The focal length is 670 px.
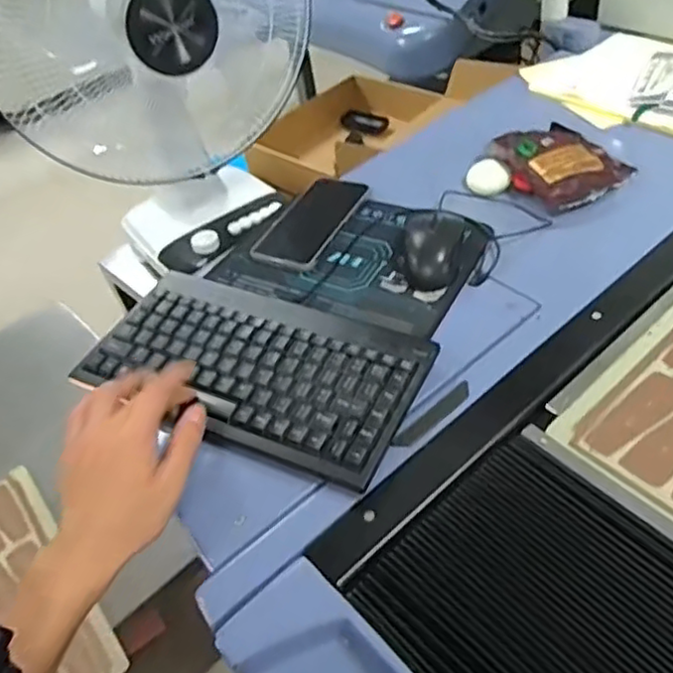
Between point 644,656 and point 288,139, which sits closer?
point 644,656

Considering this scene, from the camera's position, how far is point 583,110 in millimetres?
871

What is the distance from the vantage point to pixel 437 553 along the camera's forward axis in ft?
1.52

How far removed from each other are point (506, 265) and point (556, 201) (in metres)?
0.16

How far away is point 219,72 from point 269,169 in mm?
358

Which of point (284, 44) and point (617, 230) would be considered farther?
point (284, 44)

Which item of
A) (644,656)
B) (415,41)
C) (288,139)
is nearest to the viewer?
(644,656)

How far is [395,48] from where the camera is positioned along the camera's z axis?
1.72m

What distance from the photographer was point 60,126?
1074mm

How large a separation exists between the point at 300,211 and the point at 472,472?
16.09 inches

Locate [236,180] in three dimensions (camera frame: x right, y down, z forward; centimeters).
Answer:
(-19.5, -30.8, 131.2)

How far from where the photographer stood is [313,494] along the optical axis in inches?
19.99

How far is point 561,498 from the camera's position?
47.9 cm

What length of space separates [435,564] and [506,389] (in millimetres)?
163

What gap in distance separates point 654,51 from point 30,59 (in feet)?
3.00

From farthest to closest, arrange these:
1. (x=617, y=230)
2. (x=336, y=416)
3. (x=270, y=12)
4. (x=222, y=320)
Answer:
(x=270, y=12) → (x=617, y=230) → (x=222, y=320) → (x=336, y=416)

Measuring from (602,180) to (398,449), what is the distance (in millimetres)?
464

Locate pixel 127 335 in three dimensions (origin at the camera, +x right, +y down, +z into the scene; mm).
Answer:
(-192, -2, 632)

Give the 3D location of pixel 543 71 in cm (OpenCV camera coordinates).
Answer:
(30.7, -39.3, 95.2)

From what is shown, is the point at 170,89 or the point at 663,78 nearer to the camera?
the point at 663,78

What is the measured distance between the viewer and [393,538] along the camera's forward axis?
47.3 centimetres

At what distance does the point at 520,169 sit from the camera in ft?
2.62

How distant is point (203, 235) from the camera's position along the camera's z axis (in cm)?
114.8
